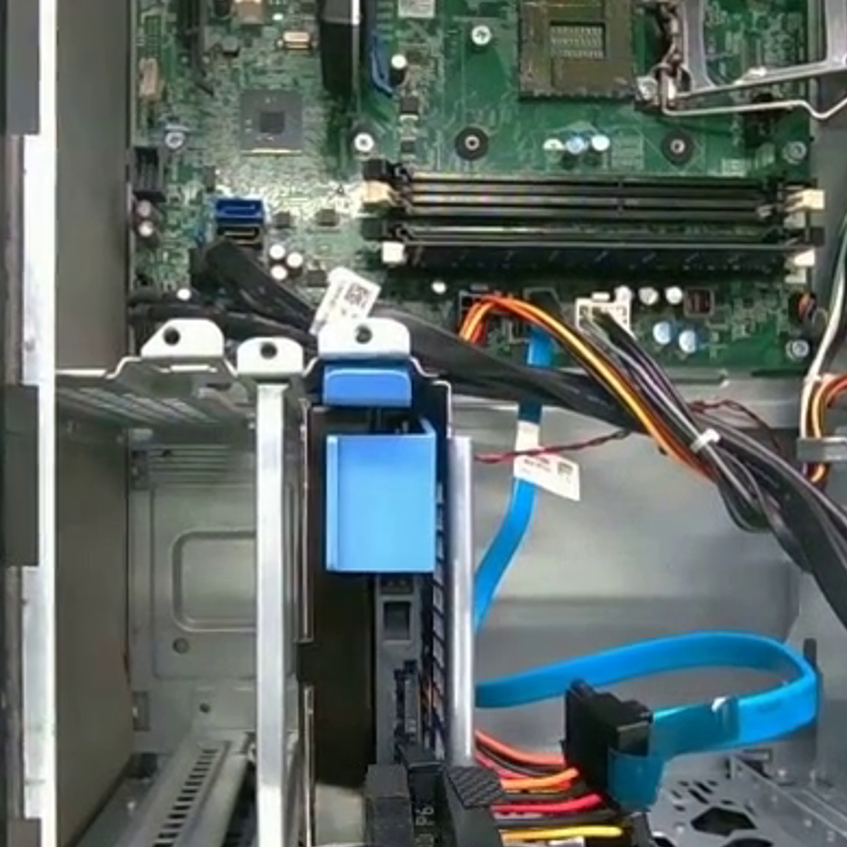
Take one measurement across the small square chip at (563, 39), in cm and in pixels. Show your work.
Real span ≈ 4.0 cm
Edge pixels: (521, 39), (632, 39)
Span in pixels = 632 - 521 = 111 px
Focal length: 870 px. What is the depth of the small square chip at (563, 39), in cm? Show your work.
Depth = focal length * real span / span in pixels = 870 * 4.0 / 111 = 31.4 cm
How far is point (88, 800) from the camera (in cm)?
24.4
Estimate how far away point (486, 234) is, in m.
0.298
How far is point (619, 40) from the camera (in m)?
0.309
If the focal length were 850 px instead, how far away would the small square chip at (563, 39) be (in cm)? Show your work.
Depth = focal length * real span / span in pixels = 850 * 4.0 / 111 = 30.6 cm
